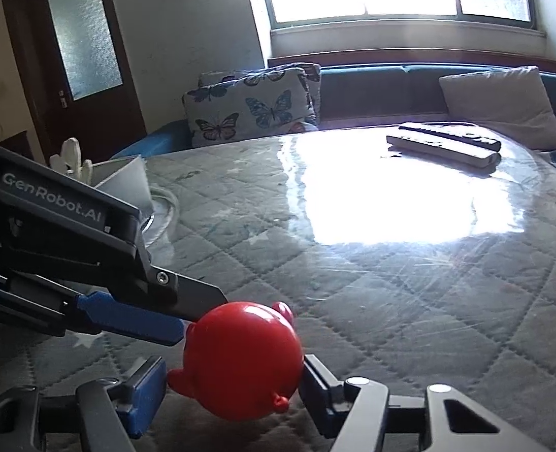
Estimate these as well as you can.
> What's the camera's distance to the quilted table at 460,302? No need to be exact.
20 centimeters
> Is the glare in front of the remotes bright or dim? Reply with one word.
Bright
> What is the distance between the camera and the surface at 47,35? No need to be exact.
212 centimeters
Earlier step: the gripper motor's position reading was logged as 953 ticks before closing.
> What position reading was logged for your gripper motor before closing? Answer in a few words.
953 ticks
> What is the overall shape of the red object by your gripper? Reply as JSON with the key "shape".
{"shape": "round"}
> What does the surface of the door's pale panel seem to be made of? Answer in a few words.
Frosted or textured glass
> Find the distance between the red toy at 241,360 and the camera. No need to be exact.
11 centimeters
